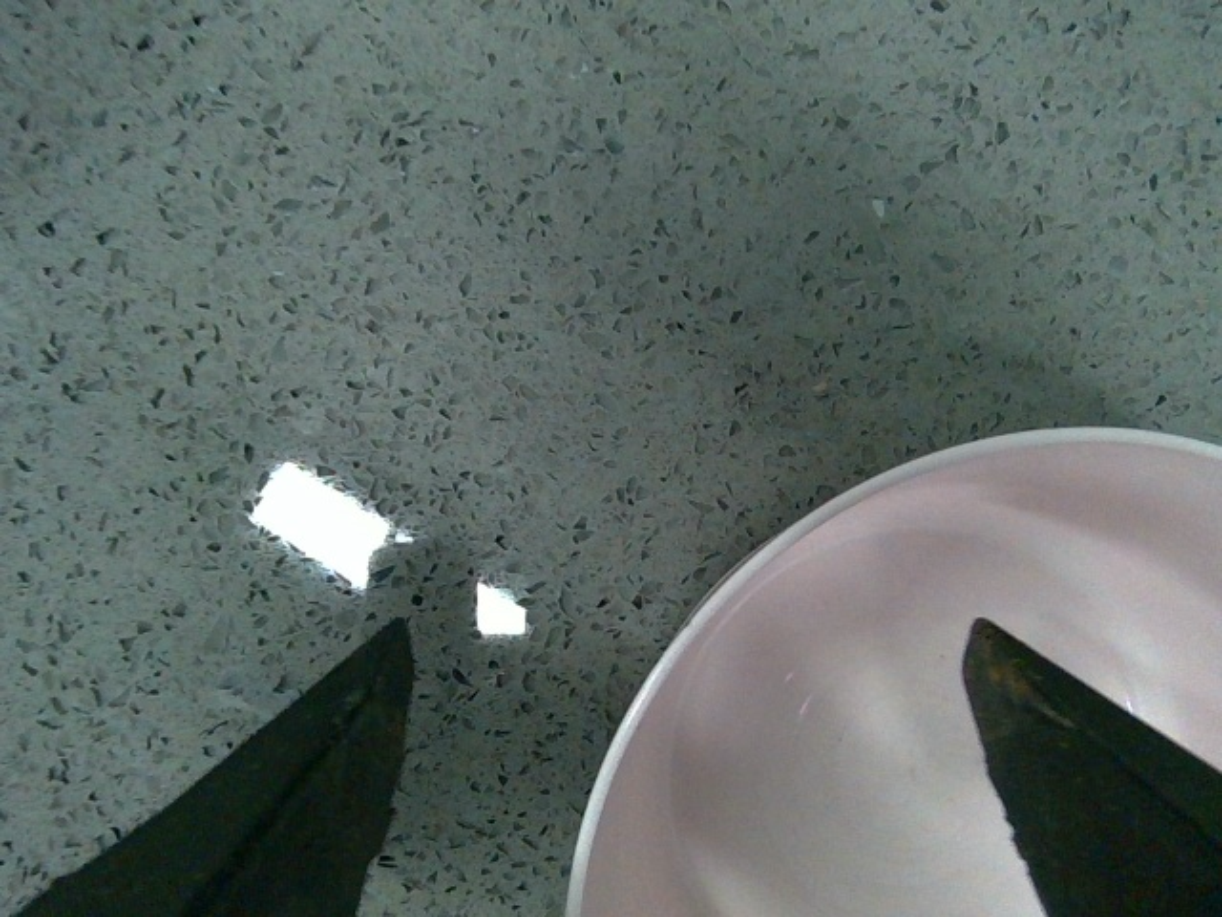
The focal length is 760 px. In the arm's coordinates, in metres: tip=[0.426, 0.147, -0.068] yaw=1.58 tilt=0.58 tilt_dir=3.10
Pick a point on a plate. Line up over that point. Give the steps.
Plate: pixel (795, 763)
Spot straight below the gripper: (653, 613)
Gap right in the picture ≈ 0.025 m
Gap up in the picture ≈ -0.024 m
Picture right, in the arm's axes = (cos(yaw), sin(yaw)) = (cos(1.58), sin(1.58)) = (-0.009, 1.000)
Picture up, in the arm's axes = (-sin(yaw), cos(yaw)) = (-1.000, -0.009)
Move = gap right × picture right + gap up × picture up = 0.025 × (-0.009, 1.000) + (-0.024) × (-1.000, -0.009) = (0.024, 0.025) m
Goal = tip + move = (0.426, 0.147) + (0.024, 0.025) = (0.450, 0.172) m
Distance to move = √(0.024² + 0.025²) = 0.035 m
Already lined up (within 0.02 m)? 0.035 ≥ 0.02, so no
